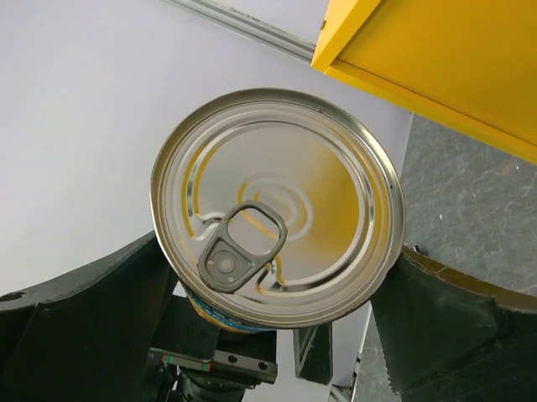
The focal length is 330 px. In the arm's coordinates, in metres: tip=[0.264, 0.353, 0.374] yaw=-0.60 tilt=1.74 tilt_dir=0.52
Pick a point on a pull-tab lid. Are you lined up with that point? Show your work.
Pull-tab lid: at (276, 209)
Spot straight below the gripper: right of the image
Error right in the image ≈ 0.028 m (measured parallel to the ground, though from here the point appears left of the landing spot)
Error up in the image ≈ -0.030 m
Image right, in the arm's axes = (cos(yaw), sin(yaw)) = (cos(-0.60), sin(-0.60)) = (0.825, -0.565)
Image up, in the arm's axes = (-sin(yaw), cos(yaw)) = (0.565, 0.825)
Move = error right · image right + error up · image up = 0.028 · (0.825, -0.565) + (-0.030) · (0.565, 0.825) = (0.006, -0.041) m
Goal = tip + move = (0.264, 0.353) + (0.006, -0.041) = (0.270, 0.312) m
Length of the move = √(0.006² + (-0.041)²) = 0.041 m
Lined up (within 0.02 m)? 0.041 ≥ 0.02, so no
